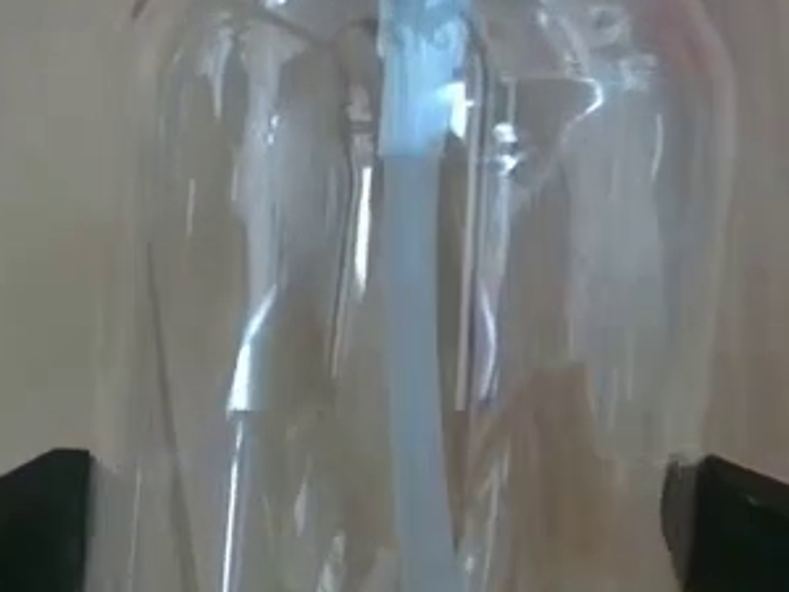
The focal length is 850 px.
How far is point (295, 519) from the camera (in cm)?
12.7
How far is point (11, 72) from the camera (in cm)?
14.6
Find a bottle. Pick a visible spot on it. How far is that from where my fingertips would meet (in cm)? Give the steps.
Where the fingertips would meet: at (374, 483), depth ≈ 10.9 cm
Bottle: at (366, 348), depth ≈ 12.3 cm
Ahead = object depth - fingertip depth = 12.3 - 10.9 = 1.4 cm
Right of the fingertips ≈ 0.0 cm
Down from the fingertips ≈ -1.7 cm
Distance = √(ahead² + right² + down²) = √(1.4² + 0.0² + (-1.7)²) = 2.2 cm
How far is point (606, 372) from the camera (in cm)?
13.2
